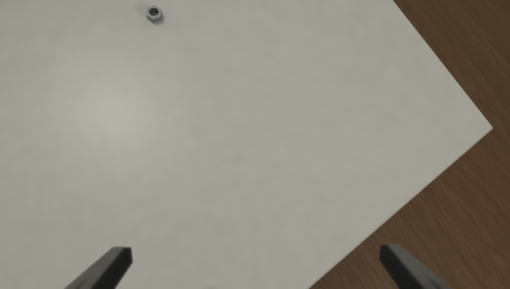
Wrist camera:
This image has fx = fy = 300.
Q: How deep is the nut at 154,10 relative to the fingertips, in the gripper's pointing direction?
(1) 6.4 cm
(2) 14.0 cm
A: 2
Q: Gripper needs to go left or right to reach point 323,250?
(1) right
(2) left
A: 1
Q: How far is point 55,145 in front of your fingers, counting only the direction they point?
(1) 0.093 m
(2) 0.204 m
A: 1
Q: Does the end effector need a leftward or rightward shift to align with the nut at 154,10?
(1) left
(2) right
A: 1
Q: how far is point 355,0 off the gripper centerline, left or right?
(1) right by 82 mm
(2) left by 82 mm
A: 1
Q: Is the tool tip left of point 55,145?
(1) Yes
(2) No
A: 2
